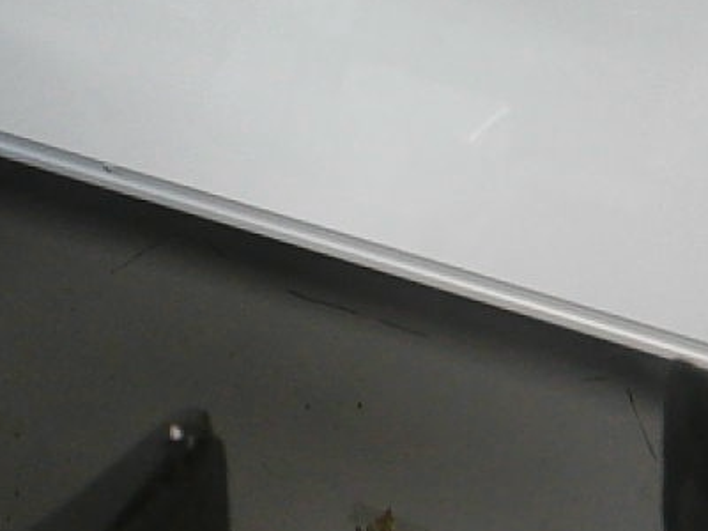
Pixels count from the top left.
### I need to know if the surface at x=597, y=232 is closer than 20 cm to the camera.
no

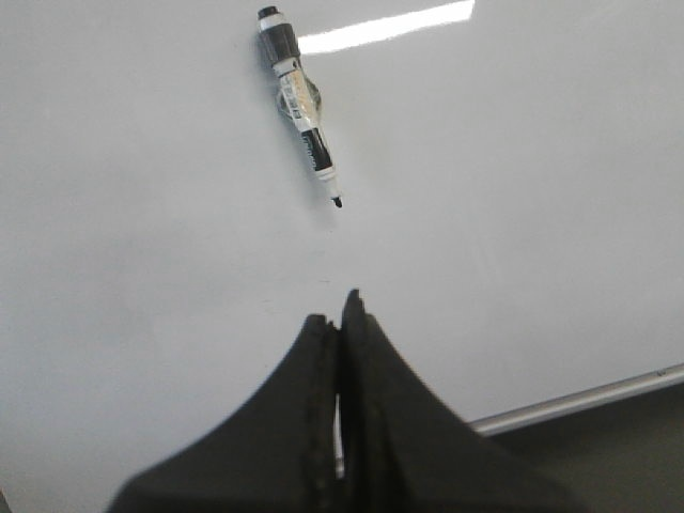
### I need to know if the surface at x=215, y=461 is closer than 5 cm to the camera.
no

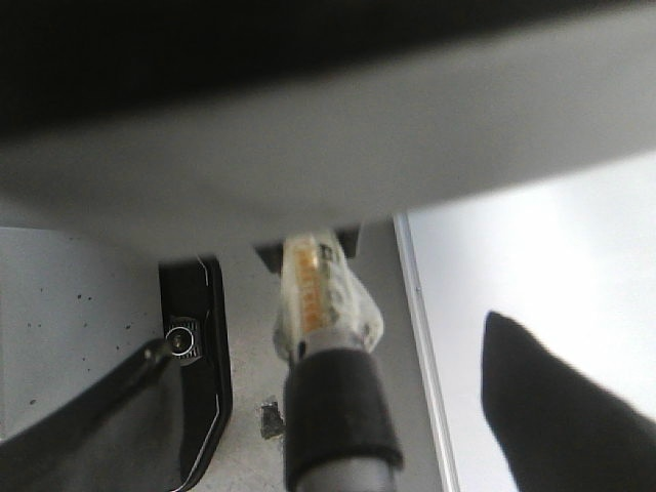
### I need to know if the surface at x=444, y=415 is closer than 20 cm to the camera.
no

